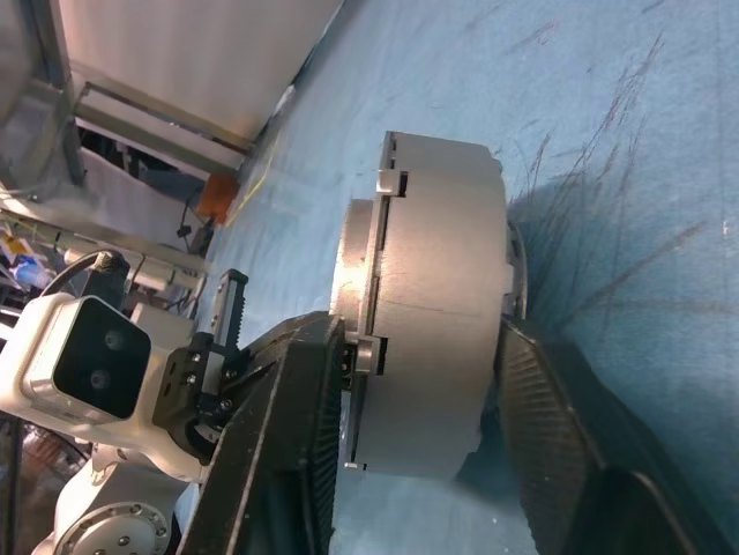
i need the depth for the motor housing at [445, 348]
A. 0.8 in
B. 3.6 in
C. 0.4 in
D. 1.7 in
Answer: B
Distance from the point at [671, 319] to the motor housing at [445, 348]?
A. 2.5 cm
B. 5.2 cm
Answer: B
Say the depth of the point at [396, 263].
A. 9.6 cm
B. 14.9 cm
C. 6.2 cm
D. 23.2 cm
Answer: A
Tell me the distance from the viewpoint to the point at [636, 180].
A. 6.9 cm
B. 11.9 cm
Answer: B
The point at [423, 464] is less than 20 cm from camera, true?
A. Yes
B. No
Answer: A
